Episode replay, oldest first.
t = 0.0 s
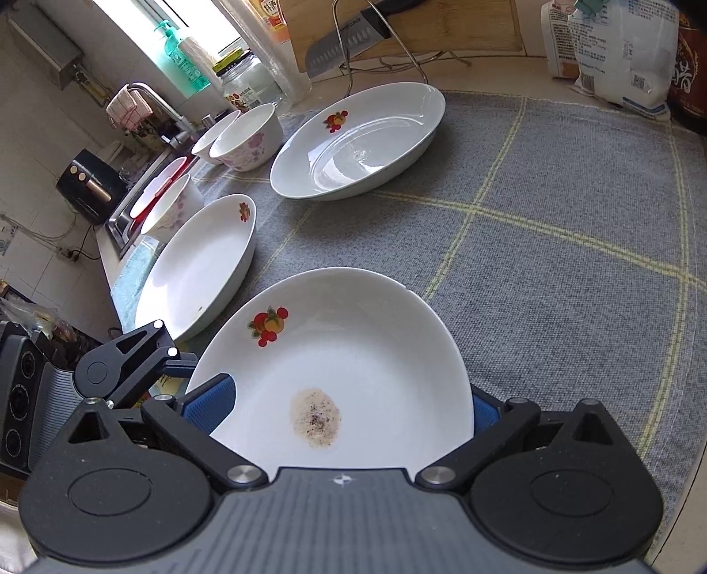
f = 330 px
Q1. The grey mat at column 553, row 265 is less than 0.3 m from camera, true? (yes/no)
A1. Yes.

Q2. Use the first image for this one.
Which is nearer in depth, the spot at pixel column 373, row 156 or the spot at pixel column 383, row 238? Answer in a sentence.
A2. I'd say the spot at pixel column 383, row 238.

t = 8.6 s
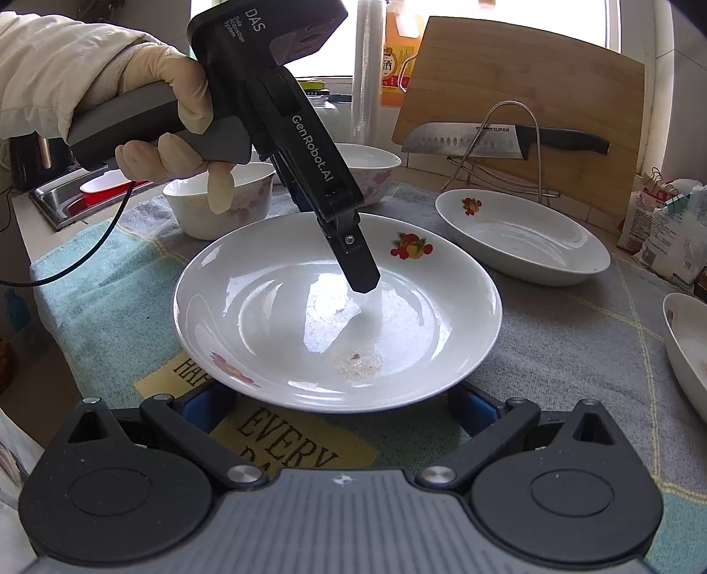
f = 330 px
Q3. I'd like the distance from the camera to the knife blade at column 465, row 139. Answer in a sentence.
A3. The depth is 0.387 m.

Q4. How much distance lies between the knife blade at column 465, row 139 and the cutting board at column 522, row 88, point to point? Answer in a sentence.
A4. I get 0.120 m.

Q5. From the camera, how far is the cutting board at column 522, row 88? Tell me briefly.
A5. About 0.329 m.

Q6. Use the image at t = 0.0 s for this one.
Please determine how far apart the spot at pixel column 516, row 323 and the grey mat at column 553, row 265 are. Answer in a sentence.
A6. I'd say 0.043 m.

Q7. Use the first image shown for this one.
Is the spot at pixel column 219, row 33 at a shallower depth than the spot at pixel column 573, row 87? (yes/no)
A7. No.

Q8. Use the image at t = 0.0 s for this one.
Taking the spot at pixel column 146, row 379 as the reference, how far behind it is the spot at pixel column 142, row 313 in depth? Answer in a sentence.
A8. Depth difference is 0.120 m.

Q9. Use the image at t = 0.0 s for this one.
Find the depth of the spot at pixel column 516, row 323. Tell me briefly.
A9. Close to 0.153 m.

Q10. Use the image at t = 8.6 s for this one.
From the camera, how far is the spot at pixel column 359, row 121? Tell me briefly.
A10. Maybe 0.469 m.

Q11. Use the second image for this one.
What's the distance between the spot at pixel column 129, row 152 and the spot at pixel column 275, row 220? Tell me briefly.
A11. Around 0.103 m.

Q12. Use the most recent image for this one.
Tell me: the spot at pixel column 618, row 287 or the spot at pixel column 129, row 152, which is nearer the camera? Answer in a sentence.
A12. I'd say the spot at pixel column 129, row 152.

